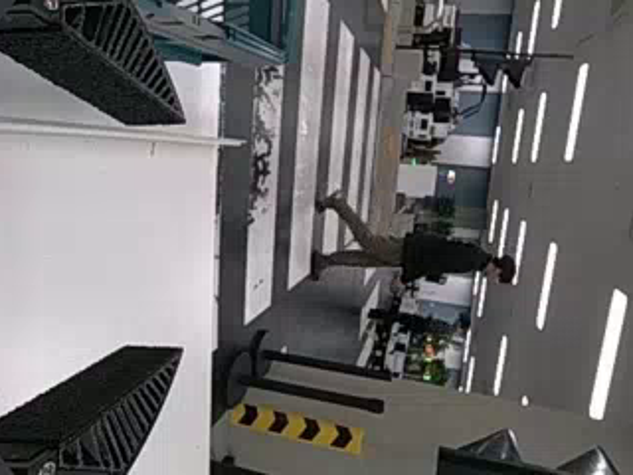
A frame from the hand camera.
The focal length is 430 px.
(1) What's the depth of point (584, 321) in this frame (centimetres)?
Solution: approx. 438.7 centimetres
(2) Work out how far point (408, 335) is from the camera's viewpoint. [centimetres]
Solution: approx. 1019.8 centimetres
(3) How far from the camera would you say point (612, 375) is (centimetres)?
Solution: approx. 356.2 centimetres
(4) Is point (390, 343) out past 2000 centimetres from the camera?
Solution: no
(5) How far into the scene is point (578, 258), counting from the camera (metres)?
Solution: approx. 4.829 metres
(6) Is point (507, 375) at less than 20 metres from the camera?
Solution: yes
